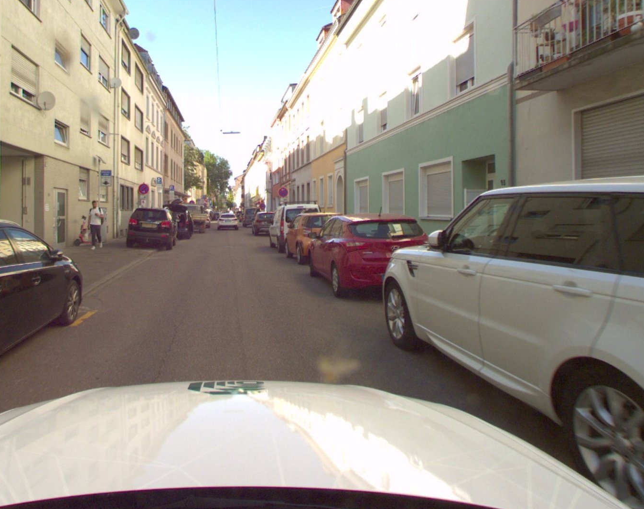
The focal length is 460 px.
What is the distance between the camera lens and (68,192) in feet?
52.2

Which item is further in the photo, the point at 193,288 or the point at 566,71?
the point at 193,288

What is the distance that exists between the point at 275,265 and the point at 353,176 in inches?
419

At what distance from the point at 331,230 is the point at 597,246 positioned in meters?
6.87

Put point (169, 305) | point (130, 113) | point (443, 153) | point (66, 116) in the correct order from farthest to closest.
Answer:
point (130, 113), point (66, 116), point (443, 153), point (169, 305)

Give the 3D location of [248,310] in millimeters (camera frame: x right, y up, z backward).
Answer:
(-1165, -837, -7078)

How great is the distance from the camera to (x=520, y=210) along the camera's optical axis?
358 cm

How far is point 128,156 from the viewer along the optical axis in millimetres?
26357

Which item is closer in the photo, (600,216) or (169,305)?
(600,216)

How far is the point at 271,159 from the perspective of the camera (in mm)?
57031

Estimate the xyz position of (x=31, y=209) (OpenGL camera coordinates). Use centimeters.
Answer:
(-956, 139, -1354)

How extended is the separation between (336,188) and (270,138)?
3596cm

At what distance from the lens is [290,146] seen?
1652 inches

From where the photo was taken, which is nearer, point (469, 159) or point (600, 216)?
point (600, 216)

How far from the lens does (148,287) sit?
8.94 m

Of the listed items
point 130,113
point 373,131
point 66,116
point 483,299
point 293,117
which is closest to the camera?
point 483,299

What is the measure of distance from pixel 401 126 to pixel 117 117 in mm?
15382

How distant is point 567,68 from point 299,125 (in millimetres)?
30515

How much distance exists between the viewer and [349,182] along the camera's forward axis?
75.5 feet

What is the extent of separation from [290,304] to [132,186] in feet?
76.3

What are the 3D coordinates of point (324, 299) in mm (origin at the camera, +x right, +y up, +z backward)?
(-48, -746, -8239)

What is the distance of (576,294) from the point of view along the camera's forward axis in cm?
298

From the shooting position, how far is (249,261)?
542 inches
